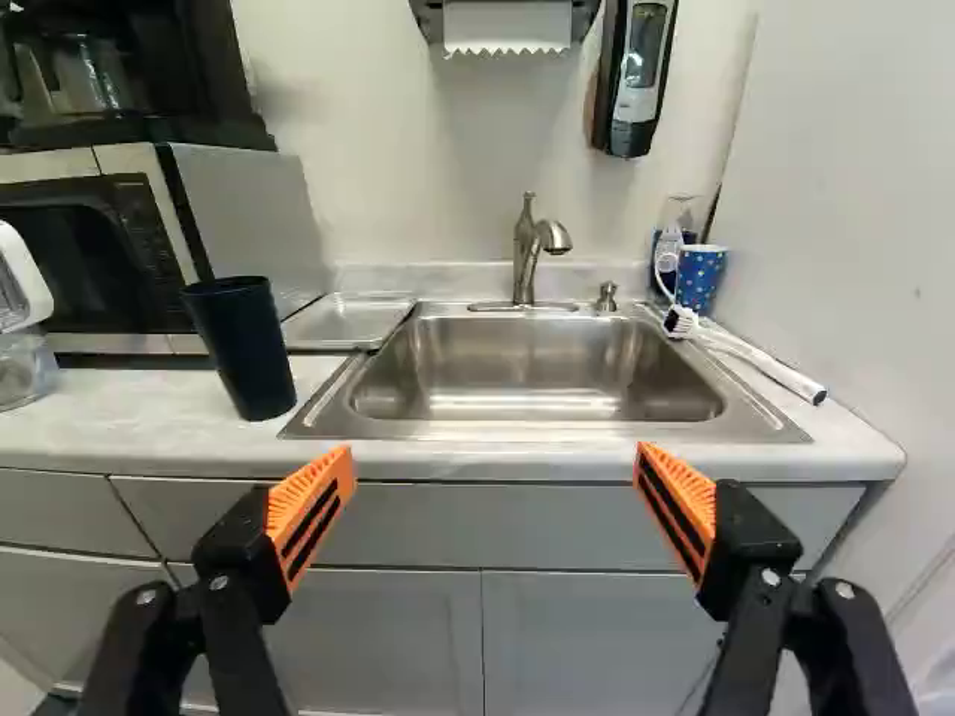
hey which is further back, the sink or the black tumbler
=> The sink
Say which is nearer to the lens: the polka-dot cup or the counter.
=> The counter
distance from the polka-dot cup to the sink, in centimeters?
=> 38.3 cm
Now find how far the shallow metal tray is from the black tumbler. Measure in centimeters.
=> 39.1 cm
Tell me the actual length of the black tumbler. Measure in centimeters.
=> 18.3 cm
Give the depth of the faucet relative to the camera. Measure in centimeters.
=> 76.8 cm
